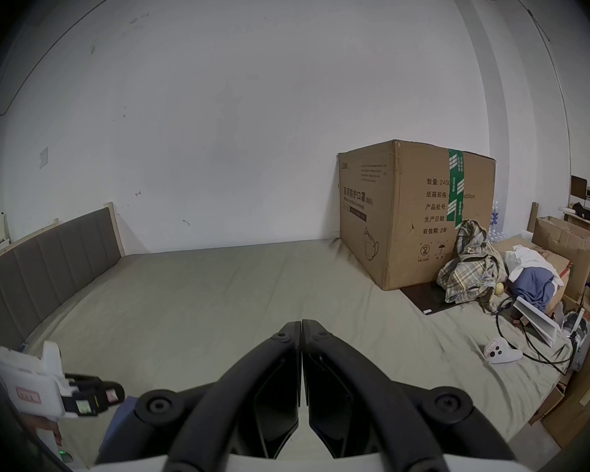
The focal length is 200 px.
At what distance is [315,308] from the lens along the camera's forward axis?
0.590 meters

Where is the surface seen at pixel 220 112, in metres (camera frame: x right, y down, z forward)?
(-0.417, -0.677, 0.939)

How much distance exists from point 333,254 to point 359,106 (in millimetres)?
855

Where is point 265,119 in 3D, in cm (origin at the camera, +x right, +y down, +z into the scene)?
(-16.8, -63.1, 97.3)

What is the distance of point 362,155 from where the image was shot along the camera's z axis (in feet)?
2.418

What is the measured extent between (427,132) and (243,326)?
146.1 cm

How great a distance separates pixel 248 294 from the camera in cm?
67.5

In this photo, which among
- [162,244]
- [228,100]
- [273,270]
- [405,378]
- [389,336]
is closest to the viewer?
[405,378]

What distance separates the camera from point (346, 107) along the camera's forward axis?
971mm

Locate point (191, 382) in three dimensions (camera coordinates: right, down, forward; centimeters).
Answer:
(-23.5, 32.3, 33.6)

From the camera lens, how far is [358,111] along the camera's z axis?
98.1cm

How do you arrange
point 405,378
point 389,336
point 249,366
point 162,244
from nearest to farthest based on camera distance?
1. point 249,366
2. point 405,378
3. point 389,336
4. point 162,244

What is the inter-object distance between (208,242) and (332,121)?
1.006 m

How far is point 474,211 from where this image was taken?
22.22 inches

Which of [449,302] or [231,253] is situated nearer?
[449,302]

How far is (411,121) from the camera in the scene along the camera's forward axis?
1.000 m

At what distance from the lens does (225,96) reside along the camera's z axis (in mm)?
910

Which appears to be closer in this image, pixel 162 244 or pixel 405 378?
pixel 405 378

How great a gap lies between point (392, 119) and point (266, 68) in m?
0.792

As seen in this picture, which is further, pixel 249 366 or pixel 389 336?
pixel 389 336

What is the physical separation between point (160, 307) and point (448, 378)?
86.9 centimetres

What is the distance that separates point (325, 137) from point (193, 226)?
922mm

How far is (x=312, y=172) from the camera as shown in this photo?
3.556 feet
